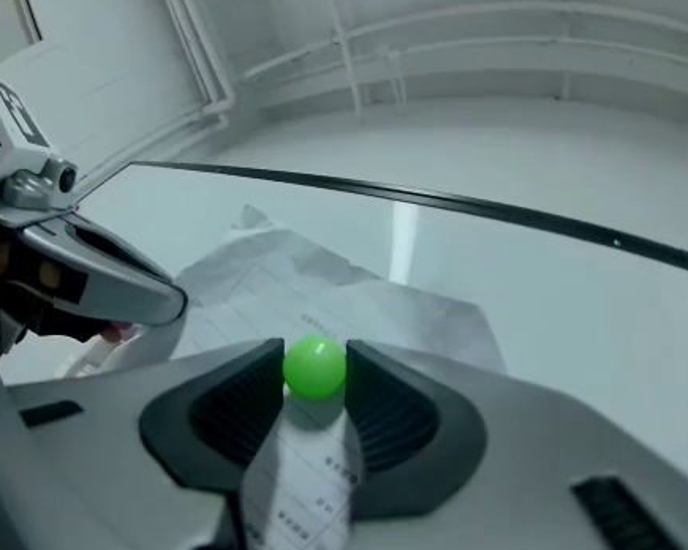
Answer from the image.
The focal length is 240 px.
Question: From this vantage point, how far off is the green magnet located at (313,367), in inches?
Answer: 4.4 in

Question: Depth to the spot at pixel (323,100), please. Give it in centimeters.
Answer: 178.4 cm

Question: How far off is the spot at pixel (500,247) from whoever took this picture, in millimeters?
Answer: 148 mm

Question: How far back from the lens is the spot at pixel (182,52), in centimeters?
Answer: 118.5 cm

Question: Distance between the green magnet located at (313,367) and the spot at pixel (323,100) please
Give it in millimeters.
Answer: 2324 mm

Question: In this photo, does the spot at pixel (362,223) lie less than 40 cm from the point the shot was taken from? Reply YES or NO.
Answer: YES

